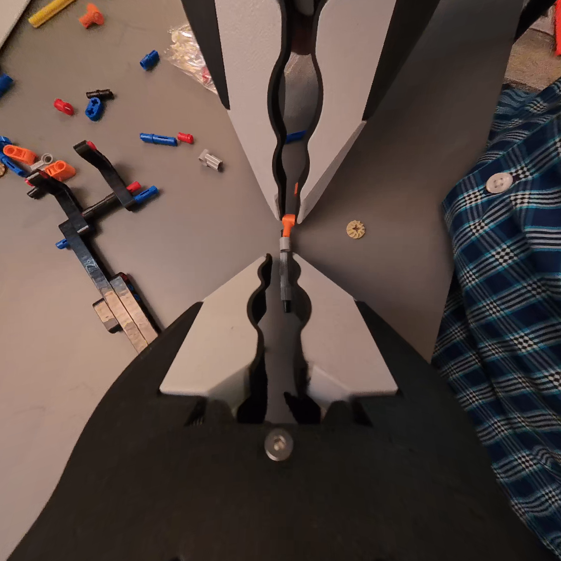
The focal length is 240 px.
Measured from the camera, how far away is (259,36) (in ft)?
0.290

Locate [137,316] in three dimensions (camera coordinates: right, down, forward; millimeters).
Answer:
(-89, 22, 147)

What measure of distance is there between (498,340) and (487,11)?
0.866 ft

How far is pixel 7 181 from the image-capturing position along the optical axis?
0.160m

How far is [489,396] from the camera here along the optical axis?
0.162 m

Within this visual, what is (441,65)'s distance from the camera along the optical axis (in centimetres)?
18.5

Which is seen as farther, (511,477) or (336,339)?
(511,477)

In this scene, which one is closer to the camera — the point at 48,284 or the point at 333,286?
the point at 333,286

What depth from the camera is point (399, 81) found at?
0.182 m

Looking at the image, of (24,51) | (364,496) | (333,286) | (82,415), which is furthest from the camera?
(24,51)

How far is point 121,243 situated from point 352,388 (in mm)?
167

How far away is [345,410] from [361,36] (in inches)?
4.82

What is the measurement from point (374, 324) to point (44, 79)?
272mm

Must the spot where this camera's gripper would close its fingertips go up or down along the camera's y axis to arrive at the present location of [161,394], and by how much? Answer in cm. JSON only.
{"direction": "down", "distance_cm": 4.6}

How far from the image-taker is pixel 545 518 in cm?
14.1

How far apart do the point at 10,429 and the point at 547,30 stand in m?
2.049

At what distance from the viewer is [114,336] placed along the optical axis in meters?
0.152

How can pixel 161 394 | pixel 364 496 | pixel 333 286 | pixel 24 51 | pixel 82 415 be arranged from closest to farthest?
pixel 364 496, pixel 161 394, pixel 333 286, pixel 82 415, pixel 24 51

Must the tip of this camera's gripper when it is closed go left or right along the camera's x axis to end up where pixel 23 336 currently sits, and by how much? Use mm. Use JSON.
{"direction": "left", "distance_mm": 163}

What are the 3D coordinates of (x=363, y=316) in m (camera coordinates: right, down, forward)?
(0.030, 0.013, 0.087)

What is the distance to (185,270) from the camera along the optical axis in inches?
6.24

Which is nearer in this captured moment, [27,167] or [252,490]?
[252,490]

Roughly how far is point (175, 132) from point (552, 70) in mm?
1736

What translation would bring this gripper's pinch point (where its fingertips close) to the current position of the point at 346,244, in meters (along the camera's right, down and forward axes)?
(0.046, -0.010, 0.014)

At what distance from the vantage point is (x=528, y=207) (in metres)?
0.106

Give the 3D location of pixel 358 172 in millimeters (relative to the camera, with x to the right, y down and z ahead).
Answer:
(57, -79, 172)

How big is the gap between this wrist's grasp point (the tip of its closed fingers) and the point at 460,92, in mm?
194
